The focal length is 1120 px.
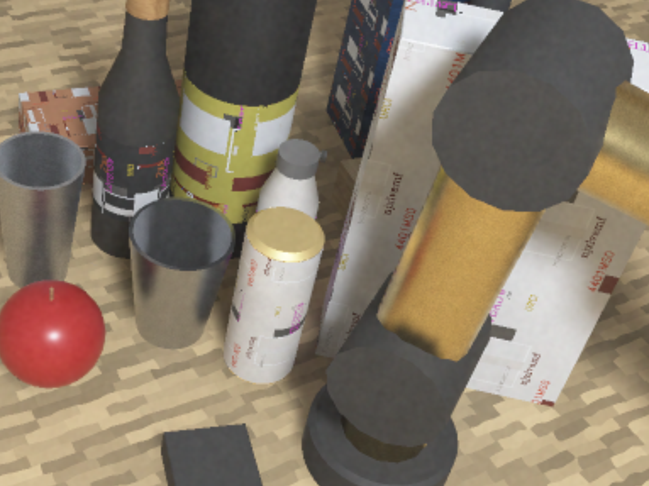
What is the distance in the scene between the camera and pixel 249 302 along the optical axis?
2.494 feet

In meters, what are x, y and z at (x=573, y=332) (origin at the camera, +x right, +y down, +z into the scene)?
(0.175, 0.063, 0.799)

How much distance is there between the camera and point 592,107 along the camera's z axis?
53.0cm

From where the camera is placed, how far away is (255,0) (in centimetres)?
74.4

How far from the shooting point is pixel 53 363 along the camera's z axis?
2.412 ft

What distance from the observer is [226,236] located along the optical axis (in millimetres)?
798

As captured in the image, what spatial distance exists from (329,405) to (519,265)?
160mm

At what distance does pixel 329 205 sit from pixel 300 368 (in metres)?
0.191

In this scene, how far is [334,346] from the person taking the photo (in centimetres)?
83.8

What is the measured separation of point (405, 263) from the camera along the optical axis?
0.649m

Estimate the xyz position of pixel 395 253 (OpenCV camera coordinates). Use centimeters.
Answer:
(4.9, 0.7, 76.9)

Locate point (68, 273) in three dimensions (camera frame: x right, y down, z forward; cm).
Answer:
(-19.9, 2.4, 86.0)

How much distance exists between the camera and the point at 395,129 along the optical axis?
2.297ft

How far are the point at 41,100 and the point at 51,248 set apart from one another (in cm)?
18.9

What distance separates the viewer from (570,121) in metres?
0.522

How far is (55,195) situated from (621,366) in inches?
18.12
